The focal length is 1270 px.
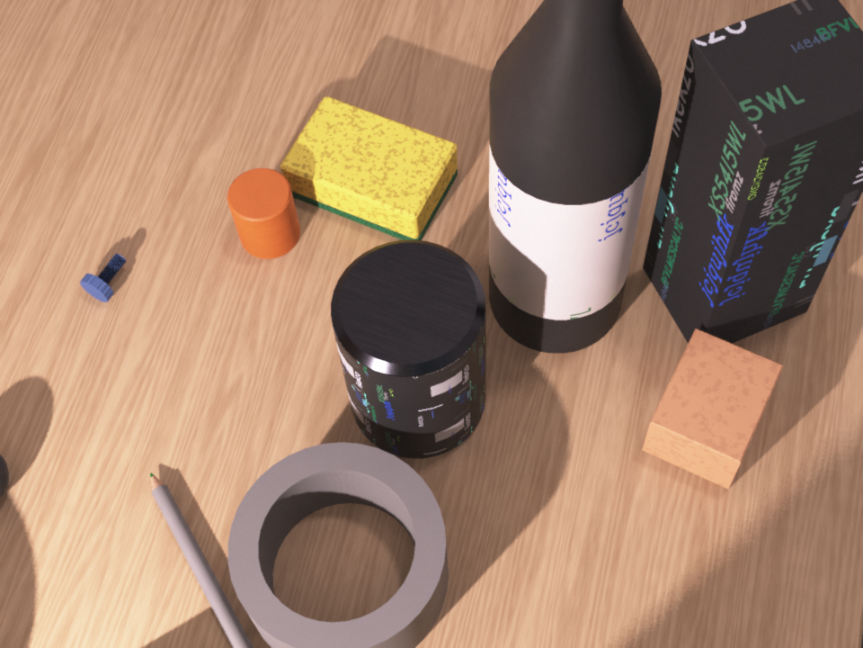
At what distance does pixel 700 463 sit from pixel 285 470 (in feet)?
0.700

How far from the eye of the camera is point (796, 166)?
55.6cm

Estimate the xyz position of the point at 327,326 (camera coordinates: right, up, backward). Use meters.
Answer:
(-0.059, -0.001, -0.723)

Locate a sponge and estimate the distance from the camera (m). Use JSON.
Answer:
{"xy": [370, 169], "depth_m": 0.735}

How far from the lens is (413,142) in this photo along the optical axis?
29.25 inches

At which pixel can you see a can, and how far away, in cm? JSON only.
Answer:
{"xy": [412, 346], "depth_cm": 59.1}

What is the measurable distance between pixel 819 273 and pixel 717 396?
0.089m

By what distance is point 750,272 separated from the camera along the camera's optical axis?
2.078ft

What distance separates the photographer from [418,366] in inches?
23.14

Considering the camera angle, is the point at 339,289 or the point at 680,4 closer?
the point at 339,289

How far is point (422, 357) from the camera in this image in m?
0.588

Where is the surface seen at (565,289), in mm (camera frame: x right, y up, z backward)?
(68, 18, -645)

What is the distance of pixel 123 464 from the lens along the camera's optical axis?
688 mm

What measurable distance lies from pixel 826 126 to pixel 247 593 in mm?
337

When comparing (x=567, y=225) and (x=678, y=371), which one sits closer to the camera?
(x=567, y=225)

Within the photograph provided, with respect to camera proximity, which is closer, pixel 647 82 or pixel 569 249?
pixel 647 82

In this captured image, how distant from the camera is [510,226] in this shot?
0.616 meters

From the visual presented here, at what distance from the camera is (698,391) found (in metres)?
0.654

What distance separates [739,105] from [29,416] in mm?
415
